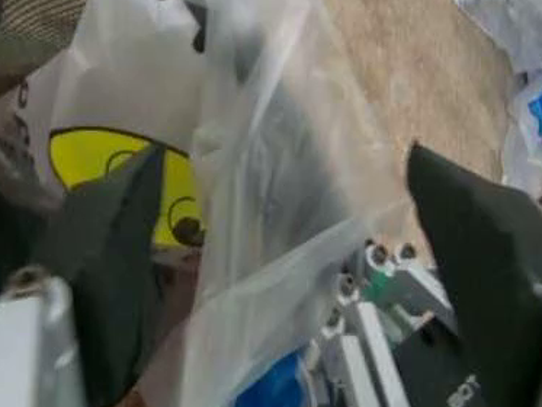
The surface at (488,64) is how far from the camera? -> Close to 0.765 m.
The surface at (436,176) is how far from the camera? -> Close to 0.117 m.
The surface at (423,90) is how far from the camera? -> Close to 0.688 m.
